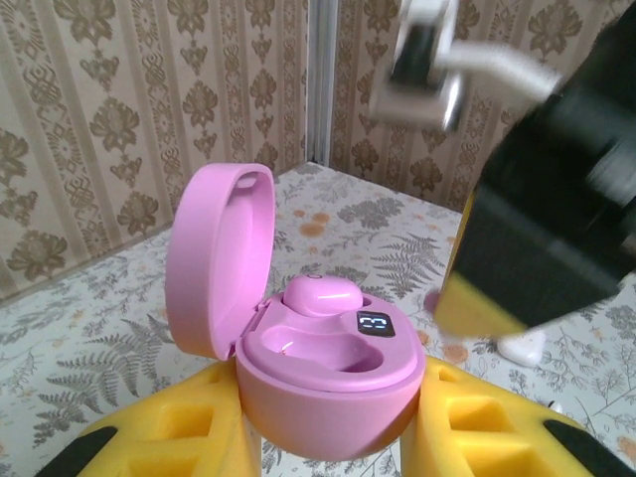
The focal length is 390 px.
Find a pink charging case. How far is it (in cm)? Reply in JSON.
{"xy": [328, 383], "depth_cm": 6.4}
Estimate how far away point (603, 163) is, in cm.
11.5
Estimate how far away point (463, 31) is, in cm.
61.4
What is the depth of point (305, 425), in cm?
6.5
